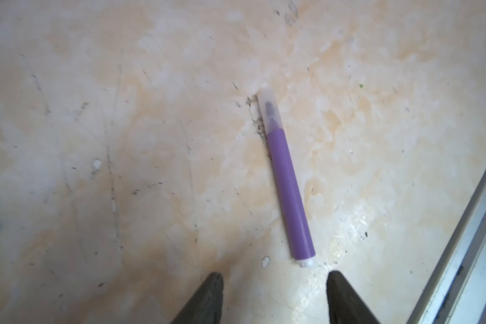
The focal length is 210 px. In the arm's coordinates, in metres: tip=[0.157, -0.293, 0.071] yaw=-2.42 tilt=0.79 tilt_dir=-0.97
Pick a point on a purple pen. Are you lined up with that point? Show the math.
Purple pen: at (290, 198)
Spot straight below the gripper: (263, 266)
Gap right in the image ~ 0.018 m
Gap up in the image ~ 0.044 m
Image right, in the arm's axes = (cos(yaw), sin(yaw)) = (cos(-2.42), sin(-2.42)) = (-0.751, -0.661)
Image up, in the arm's axes = (-sin(yaw), cos(yaw)) = (0.661, -0.751)
Move = gap right * image right + gap up * image up = 0.018 * (-0.751, -0.661) + 0.044 * (0.661, -0.751) = (0.016, -0.045) m
New position = tip + move = (0.157, -0.293) + (0.016, -0.045) = (0.173, -0.338) m
Distance to move = sqrt(0.016**2 + (-0.045)**2) = 0.048 m
Lined up (within 0.02 m)? 0.048 >= 0.02, so no
